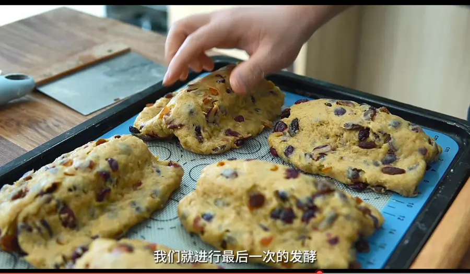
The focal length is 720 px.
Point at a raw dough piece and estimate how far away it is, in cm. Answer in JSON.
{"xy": [277, 213], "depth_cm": 54.3}
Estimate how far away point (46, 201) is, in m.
0.547
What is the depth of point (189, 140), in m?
0.641
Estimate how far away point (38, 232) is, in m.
0.541
